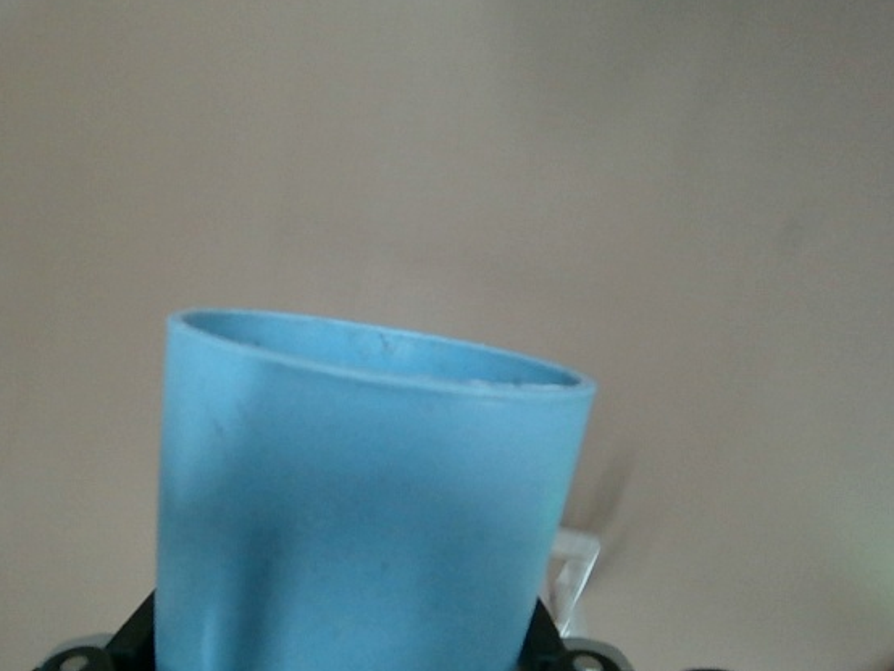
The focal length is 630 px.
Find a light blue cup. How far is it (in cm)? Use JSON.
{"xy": [368, 478], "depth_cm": 8.1}
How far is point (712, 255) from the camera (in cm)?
45.9
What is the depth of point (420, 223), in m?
0.48
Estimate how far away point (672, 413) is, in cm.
51.0
